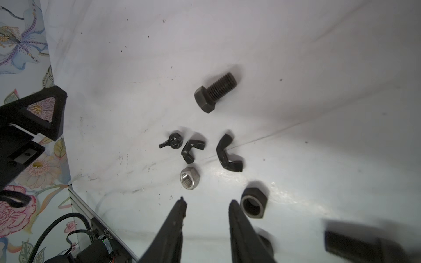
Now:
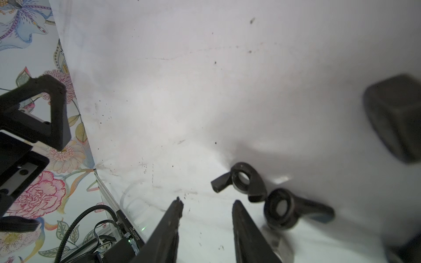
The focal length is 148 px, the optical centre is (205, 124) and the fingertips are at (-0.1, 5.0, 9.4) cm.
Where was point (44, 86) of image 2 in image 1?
[52, 93]
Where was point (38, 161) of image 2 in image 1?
[36, 148]
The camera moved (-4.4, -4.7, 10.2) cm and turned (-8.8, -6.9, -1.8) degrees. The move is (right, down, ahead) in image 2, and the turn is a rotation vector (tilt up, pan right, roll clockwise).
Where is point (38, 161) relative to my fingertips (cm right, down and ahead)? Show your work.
In image 1: (36, 148)
Lens distortion: small
Without the rotation = (36, 148) rotated by (8.8, 6.9, 1.8) degrees = (73, 119)
Disparity in y = 119 - 161 = -42 px
Pixels from centre = 119 - 124 = -5 px
Depth = (focal length · move down - pixels from centre · move ahead) / disparity = (148 · (-4.7) - (-5) · 10.2) / (-42) = (-695.6 - (-51)) / (-42) = -644.6 / (-42) = 15.3 cm
Right of the camera ≈ -17.4 cm
Down from the camera ≈ 3.6 cm
From the fingertips = (right, down, depth) - fingertips = (-17.4, 3.6, 15.3) - (-0.1, 5.0, 9.4) = (-17.3, -1.4, 5.9) cm
Between the fingers? no
